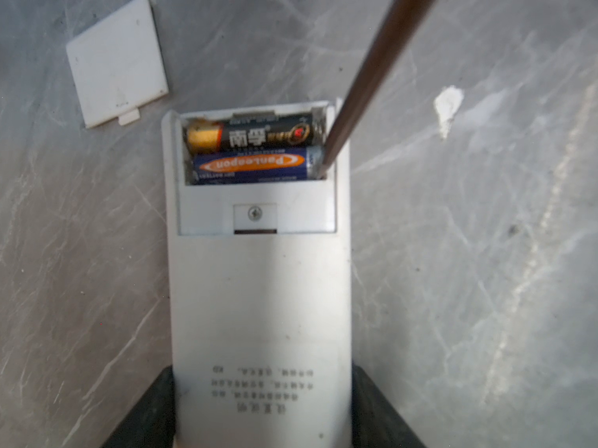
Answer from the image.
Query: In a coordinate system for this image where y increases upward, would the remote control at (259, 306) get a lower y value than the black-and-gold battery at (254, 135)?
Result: yes
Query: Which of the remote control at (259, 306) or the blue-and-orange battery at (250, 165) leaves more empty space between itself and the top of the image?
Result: the remote control
